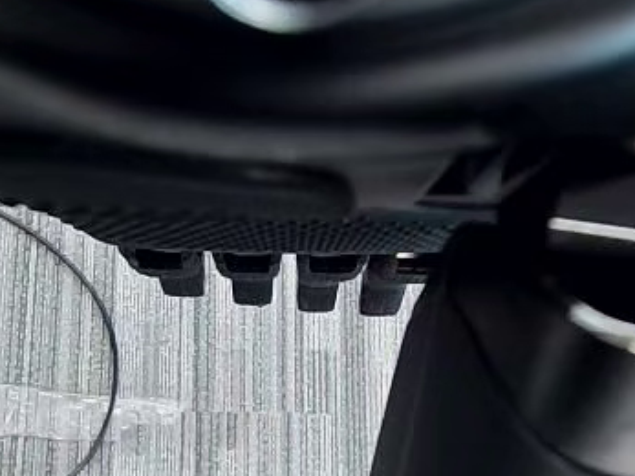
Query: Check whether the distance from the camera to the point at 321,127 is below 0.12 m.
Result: yes
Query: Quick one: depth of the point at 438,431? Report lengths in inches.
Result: approx. 2.0 in
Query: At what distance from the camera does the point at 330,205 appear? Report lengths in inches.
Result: approx. 2.5 in
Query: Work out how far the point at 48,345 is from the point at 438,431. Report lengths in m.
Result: approx. 0.619 m
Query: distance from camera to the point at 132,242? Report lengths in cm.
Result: approx. 8.4 cm
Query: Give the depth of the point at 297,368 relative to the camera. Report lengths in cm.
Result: approx. 66.7 cm
